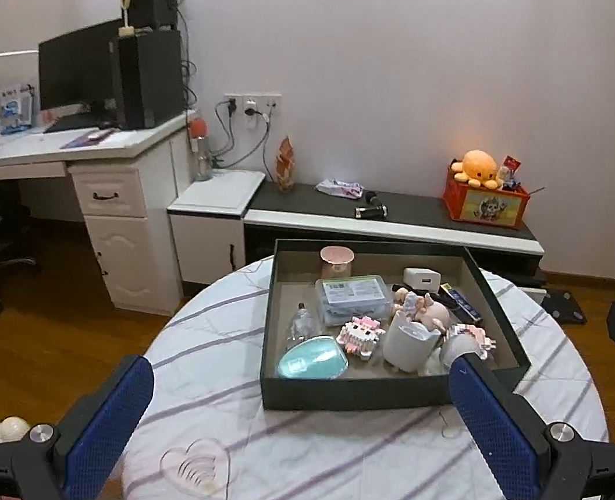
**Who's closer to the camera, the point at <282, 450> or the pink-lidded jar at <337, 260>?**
the point at <282, 450>

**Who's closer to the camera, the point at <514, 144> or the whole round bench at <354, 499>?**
the whole round bench at <354, 499>

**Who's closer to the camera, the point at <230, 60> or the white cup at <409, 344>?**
the white cup at <409, 344>

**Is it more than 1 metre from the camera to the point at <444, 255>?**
no

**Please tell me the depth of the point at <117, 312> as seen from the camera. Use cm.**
about 138 centimetres

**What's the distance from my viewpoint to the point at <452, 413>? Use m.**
about 0.33 metres

